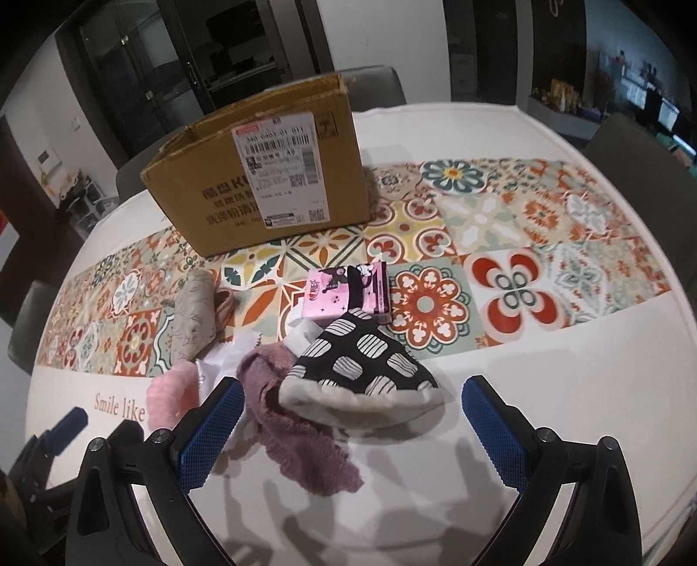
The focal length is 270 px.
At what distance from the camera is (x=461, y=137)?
384mm

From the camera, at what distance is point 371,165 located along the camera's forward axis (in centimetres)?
36.2

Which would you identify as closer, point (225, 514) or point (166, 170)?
point (225, 514)

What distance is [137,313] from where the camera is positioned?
0.978ft

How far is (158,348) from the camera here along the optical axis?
0.256 m

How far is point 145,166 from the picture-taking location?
0.569 meters

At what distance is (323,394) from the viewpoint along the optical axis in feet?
0.434

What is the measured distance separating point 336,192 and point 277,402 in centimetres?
19.9

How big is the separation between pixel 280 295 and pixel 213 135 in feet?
0.557

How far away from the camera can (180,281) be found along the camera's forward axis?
0.310 meters

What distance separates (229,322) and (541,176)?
1.516ft

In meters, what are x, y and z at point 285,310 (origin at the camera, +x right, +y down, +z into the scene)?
(-0.063, 0.010, 0.250)

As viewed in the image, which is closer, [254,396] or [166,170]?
[254,396]

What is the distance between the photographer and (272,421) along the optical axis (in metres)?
0.155

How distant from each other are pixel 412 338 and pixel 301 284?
121 millimetres

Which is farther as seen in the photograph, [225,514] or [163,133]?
[163,133]

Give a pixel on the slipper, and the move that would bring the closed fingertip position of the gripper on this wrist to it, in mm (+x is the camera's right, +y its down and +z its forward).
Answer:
[362, 370], offset (4, 3, 18)

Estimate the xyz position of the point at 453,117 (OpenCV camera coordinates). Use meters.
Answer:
(0.212, -0.384, 0.440)
